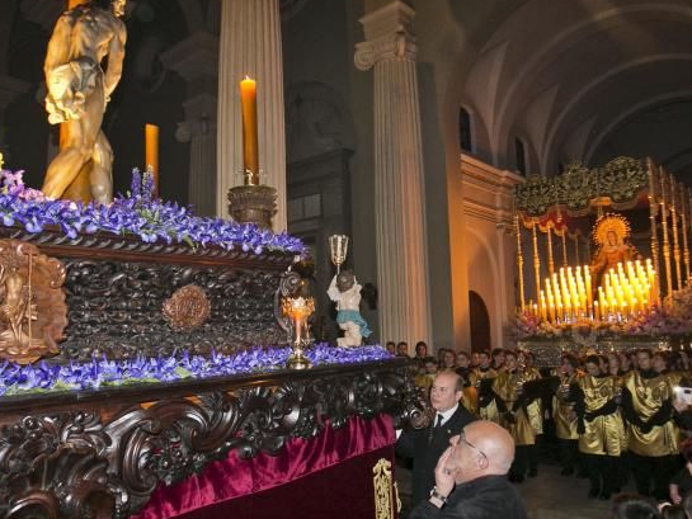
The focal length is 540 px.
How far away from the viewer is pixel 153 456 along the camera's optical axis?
215 cm

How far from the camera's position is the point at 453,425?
3.53 meters

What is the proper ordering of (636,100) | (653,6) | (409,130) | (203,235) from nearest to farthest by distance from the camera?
(203,235) → (409,130) → (653,6) → (636,100)

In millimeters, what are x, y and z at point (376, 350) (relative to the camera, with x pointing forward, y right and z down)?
(4202, 225, 708)

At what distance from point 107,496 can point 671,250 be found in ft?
62.9

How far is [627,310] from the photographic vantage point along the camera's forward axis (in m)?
13.5

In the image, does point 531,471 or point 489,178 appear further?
point 489,178

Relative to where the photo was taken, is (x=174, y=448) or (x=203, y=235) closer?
(x=174, y=448)

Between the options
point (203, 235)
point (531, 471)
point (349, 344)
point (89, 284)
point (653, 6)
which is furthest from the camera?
point (653, 6)

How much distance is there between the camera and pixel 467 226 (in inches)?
569

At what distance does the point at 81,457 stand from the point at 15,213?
3.74 ft

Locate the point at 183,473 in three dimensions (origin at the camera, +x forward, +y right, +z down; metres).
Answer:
(2.27, -0.70, 0.92)

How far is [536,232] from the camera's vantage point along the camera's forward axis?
50.4 feet

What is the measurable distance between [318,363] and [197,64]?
12.6m

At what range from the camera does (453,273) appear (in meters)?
11.0

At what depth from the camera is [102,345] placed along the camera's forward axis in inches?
104

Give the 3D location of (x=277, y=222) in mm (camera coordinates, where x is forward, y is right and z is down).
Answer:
(6164, -798, -418)

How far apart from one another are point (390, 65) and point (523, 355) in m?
6.31

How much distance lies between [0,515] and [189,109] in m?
13.4

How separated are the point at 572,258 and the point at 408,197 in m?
11.1

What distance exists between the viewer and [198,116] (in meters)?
13.8

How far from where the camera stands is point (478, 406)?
26.4 feet

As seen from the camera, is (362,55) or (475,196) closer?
(362,55)
